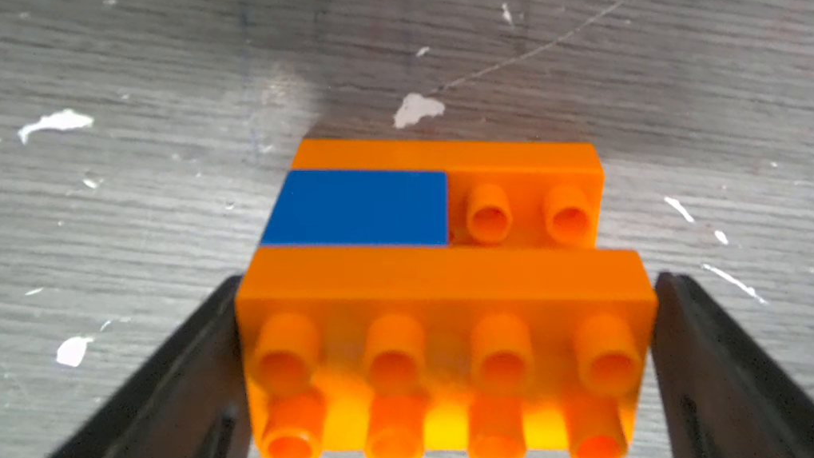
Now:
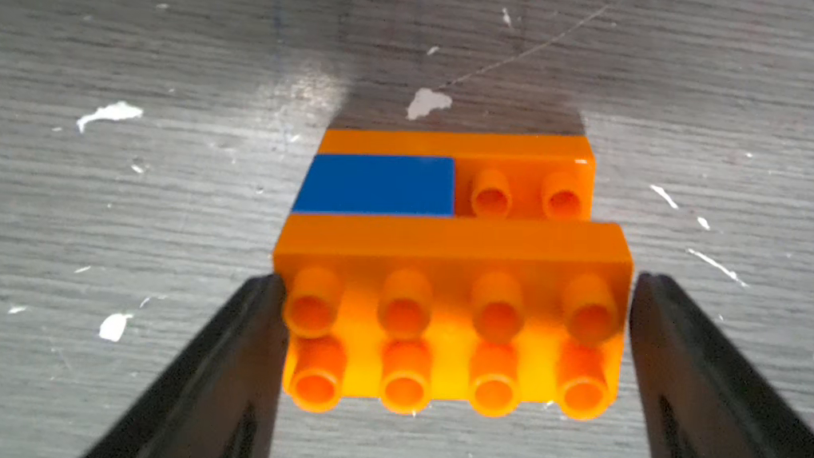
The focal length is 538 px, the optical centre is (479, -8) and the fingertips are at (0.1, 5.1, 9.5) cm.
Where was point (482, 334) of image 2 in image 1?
[481, 390]
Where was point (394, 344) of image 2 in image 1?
[381, 398]
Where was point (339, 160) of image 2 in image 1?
[316, 176]
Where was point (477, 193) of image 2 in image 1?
[473, 212]
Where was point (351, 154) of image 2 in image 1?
[330, 169]
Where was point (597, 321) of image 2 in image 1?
[617, 371]
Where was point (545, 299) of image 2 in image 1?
[555, 344]
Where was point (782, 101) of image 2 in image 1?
[813, 106]
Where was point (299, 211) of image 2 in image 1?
[269, 243]
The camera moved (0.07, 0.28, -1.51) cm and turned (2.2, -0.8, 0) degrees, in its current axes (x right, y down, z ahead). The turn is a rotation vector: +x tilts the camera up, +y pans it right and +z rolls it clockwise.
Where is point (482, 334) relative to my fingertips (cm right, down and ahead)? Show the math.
In image 1: (481, 390)
Lens distortion: small
With the camera's turn undone = (481, 390) rotated by (-2.2, 0.8, 0) degrees = (489, 423)
Shift in y = 423 - 334 = 89 px
Pixels from centre = 423 - (-8) = 431 px
Depth = (focal length × move down - pixels from centre × move ahead) / shift = (538 × 0.28 - 431 × (-1.51)) / 89 = (150.64 - (-650.81)) / 89 = 801.45 / 89 = 9.0 cm
Right of the camera ≈ 0.1 cm
Down from the camera ≈ 5.3 cm
From the fingertips = (right, down, depth) - fingertips = (0.1, 5.3, 9.0) - (0.1, 5.1, 9.5) = (0.0, 0.2, -0.5) cm
Between the fingers? yes
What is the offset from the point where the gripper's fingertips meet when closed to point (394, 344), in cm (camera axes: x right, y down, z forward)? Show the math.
In image 1: (381, 398)
Lens distortion: small
With the camera's turn undone = (381, 398) rotated by (-2.2, 0.8, 0) degrees = (386, 430)
Shift in y = 430 - 344 = 86 px
Pixels from centre = 430 - (-8) = 438 px
Depth = (focal length × move down - pixels from centre × move ahead) / shift = (538 × 0.28 - 438 × (-1.51)) / 86 = (150.64 - (-661.38)) / 86 = 812.02 / 86 = 9.4 cm
Right of the camera ≈ -1.5 cm
Down from the camera ≈ 5.8 cm
From the fingertips = (right, down, depth) - fingertips = (-1.5, 5.8, 9.4) - (0.1, 5.1, 9.5) = (-1.6, 0.7, -0.1) cm
Between the fingers? yes
